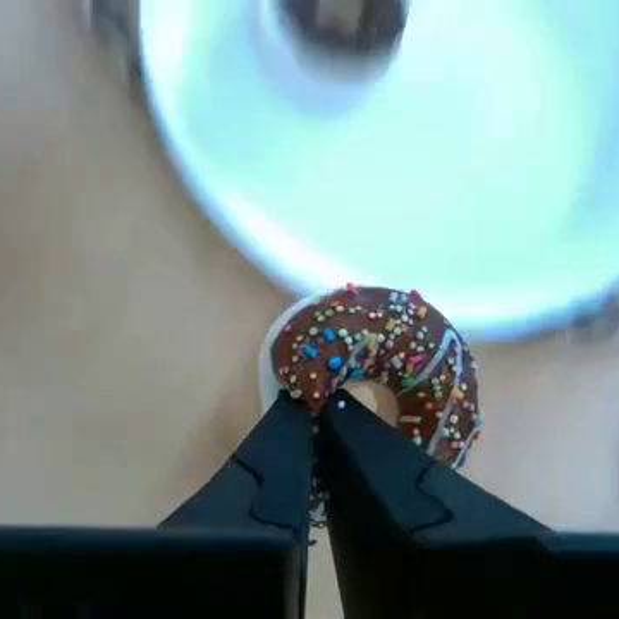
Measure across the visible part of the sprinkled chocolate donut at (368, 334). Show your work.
Real size ≈ 4.0 cm
Edge pixels: (287, 322), (477, 394)
Size in pixels = √((477 - 287)² + (394 - 322)²) = 203 px
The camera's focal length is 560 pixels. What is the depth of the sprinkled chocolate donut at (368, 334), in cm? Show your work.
Depth = focal length × real size / size in pixels = 560 × 4.0 / 203 = 11.0 cm
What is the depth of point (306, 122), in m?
0.19
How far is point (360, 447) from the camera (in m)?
0.08
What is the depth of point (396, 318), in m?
0.11
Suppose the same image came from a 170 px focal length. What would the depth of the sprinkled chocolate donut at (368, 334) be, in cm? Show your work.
Depth = focal length × real size / size in pixels = 170 × 4.0 / 203 = 3.3 cm
